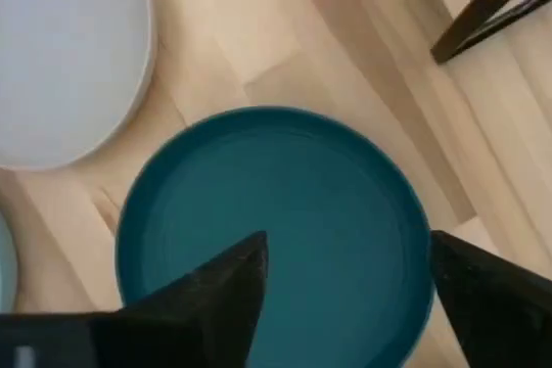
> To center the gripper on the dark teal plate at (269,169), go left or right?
left
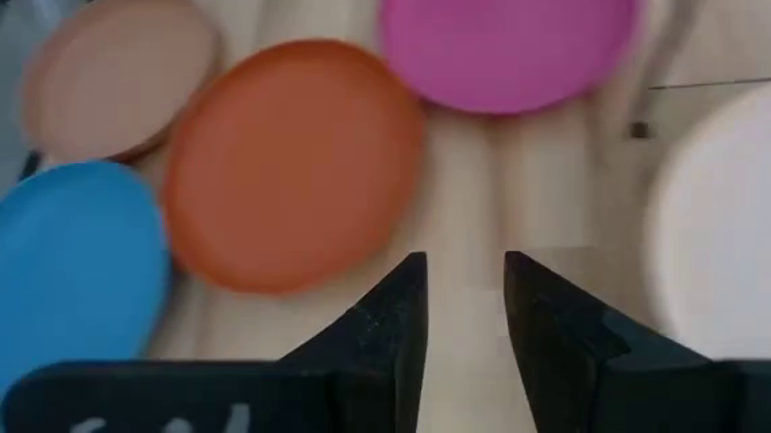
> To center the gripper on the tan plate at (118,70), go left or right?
left
